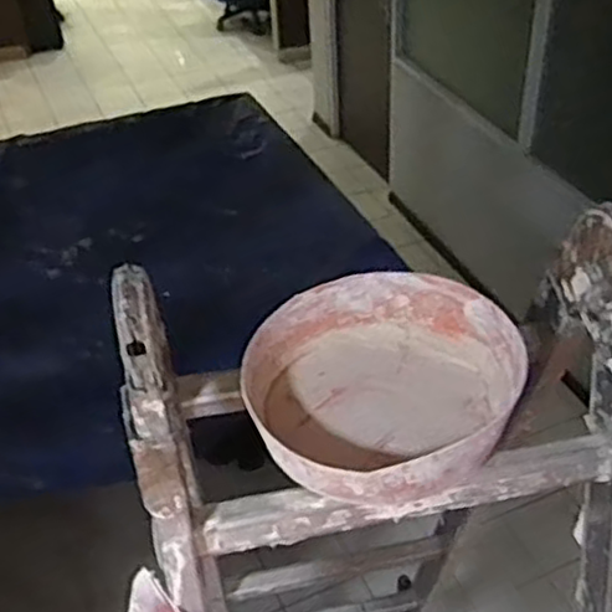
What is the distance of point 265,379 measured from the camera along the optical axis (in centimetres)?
66.1

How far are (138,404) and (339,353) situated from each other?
21.9 cm

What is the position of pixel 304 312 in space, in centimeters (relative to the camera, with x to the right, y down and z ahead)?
(0.0, 0.6, 69.3)

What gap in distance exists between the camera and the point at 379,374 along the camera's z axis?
27.14 inches

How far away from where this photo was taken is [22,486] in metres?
2.621

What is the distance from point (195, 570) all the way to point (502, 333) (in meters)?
0.292

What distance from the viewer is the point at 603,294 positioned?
598 mm

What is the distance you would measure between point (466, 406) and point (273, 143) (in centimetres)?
235.6

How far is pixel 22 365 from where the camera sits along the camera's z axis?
8.740ft

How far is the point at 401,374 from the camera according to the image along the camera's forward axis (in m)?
0.689

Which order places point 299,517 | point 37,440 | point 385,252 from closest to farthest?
1. point 299,517
2. point 385,252
3. point 37,440

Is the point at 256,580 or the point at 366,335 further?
the point at 256,580

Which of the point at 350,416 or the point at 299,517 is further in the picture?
the point at 350,416

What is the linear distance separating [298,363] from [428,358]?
0.112 metres

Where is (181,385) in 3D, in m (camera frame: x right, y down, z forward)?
(-0.101, 0.066, 0.687)

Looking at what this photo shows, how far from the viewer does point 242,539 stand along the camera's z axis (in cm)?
58.2

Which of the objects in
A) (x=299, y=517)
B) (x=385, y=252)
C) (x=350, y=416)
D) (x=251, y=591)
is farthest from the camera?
(x=385, y=252)

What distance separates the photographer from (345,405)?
2.175 ft

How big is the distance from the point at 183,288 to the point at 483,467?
229.2cm

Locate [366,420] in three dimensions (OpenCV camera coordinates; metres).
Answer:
(0.049, 0.091, 0.654)

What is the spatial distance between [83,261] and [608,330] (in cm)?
242.0

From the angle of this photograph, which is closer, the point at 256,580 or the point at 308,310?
the point at 308,310

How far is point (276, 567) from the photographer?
1.164 m
